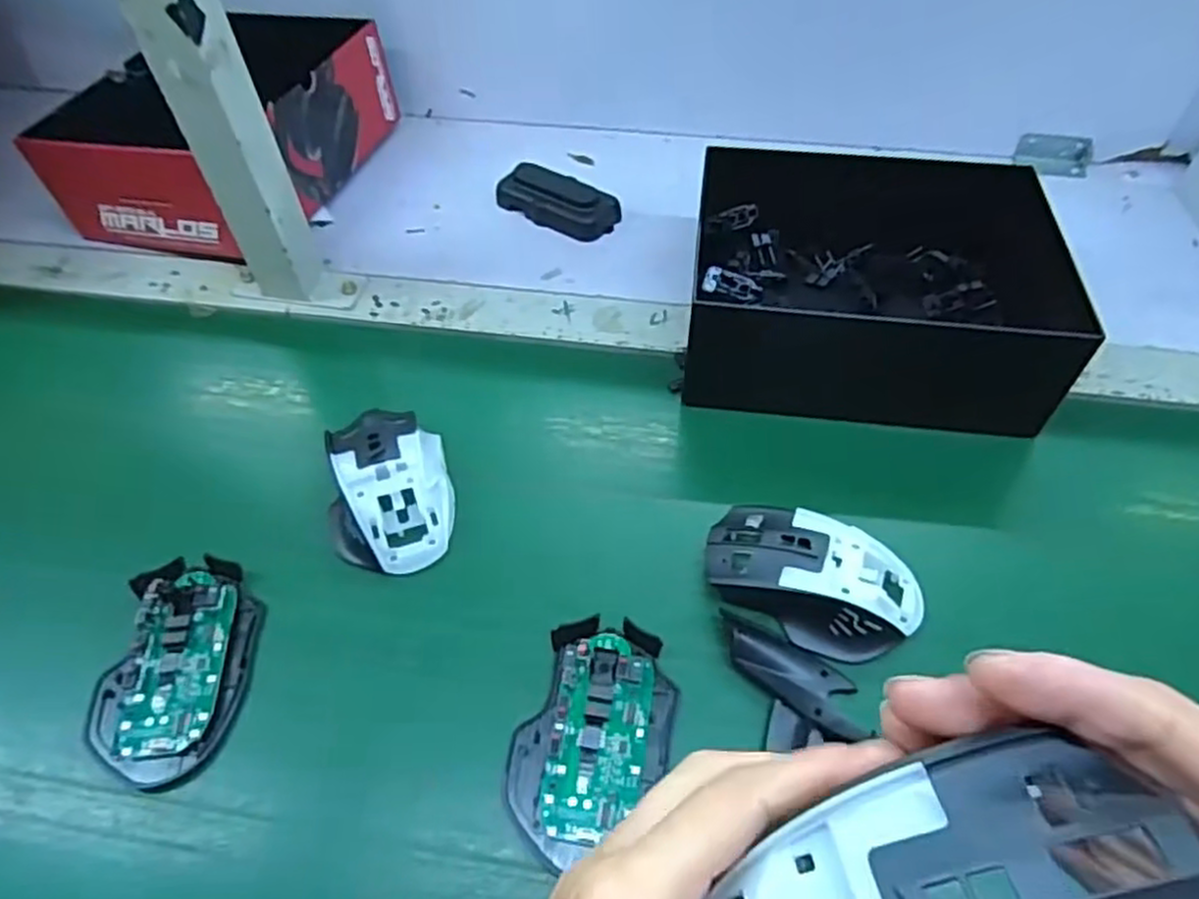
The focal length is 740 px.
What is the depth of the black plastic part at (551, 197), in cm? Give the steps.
Endpoints: (500, 179), (616, 225)
True size ~ 10.4 cm
Apparent size = sqrt((616 - 500)**2 + (225 - 179)**2) = 125 px
Distance = focal length * true size / apparent size = 740 * 10.4 / 125 = 61.6 cm
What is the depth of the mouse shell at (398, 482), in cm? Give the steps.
Endpoints: (391, 411), (393, 575)
True size ~ 9.7 cm
Apparent size = sqrt((393 - 391)**2 + (575 - 411)**2) = 164 px
Distance = focal length * true size / apparent size = 740 * 9.7 / 164 = 43.8 cm
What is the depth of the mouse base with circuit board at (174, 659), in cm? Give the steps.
Endpoints: (214, 555), (138, 790)
True size ~ 12.6 cm
Apparent size = sqrt((214 - 138)**2 + (790 - 555)**2) = 247 px
Distance = focal length * true size / apparent size = 740 * 12.6 / 247 = 37.7 cm
